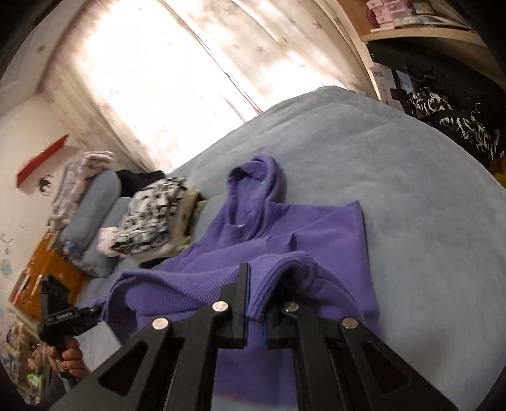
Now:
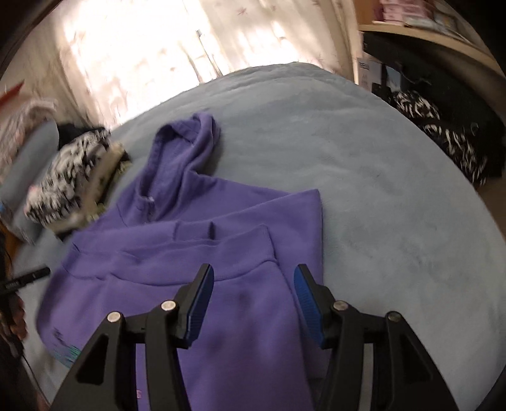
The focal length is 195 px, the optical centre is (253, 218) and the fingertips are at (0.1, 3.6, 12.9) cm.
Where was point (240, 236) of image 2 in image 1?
[313, 239]
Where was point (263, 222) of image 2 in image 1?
[327, 228]
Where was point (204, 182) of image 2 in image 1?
[281, 208]
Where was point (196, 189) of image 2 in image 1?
[276, 213]
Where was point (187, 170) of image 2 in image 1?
[267, 201]
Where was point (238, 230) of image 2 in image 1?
[313, 235]
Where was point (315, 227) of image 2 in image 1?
[359, 225]
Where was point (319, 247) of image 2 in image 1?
[363, 237]
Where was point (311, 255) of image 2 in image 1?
[359, 243]
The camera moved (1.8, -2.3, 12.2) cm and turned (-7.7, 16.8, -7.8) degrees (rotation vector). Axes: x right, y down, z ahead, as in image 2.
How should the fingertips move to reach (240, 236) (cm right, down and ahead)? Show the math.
Match in image 1: (313, 239)
Lens distortion: too large to triangulate
Depth by eye ~ 20.7 cm
Right of the camera = (x - centre x) * depth / focal length = (240 - 253) * 20.7 / 195 = -1.4 cm
Down from the camera = (y - centre y) * depth / focal length = (236 - 218) * 20.7 / 195 = 1.9 cm
Offset = (right, down, depth) - fingertips = (-1.4, 1.9, 20.7) - (0.1, 3.6, 12.9) = (-1.5, -1.7, 7.8) cm
Between the fingers? no
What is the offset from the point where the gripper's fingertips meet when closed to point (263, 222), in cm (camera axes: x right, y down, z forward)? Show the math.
Match in image 1: (327, 228)
Lens distortion: too large to triangulate
Depth by eye ~ 22.0 cm
Right of the camera = (x - centre x) * depth / focal length = (263 - 253) * 22.0 / 195 = 1.1 cm
Down from the camera = (y - centre y) * depth / focal length = (222 - 218) * 22.0 / 195 = 0.5 cm
Offset = (right, down, depth) - fingertips = (1.1, 0.5, 22.0) - (0.1, 3.6, 12.9) = (1.0, -3.1, 9.1) cm
Between the fingers? no
